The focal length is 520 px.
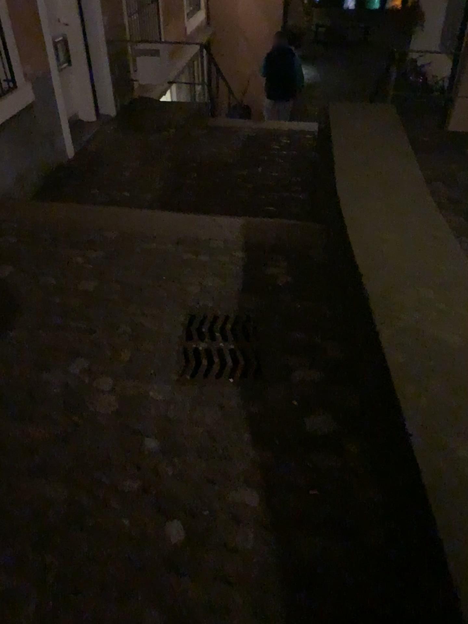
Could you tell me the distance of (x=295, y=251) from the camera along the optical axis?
118 inches

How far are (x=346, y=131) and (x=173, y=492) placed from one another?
2.72 m

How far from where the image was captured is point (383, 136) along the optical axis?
335 centimetres

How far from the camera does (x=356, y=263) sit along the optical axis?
232cm

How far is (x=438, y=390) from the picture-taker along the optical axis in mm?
1644

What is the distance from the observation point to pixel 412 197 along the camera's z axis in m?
2.69

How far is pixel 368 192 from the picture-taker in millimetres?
2748

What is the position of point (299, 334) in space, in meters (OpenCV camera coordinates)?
(0.31, 0.13, 2.43)

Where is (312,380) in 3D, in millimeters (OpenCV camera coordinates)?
(331, 314, 2174)

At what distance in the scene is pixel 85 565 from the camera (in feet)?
5.09

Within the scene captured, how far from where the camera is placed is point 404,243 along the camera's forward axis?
236 centimetres

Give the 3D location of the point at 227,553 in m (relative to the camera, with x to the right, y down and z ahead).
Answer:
(-0.02, 0.74, 1.55)

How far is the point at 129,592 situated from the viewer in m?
1.48

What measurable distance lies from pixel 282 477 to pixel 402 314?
753 millimetres
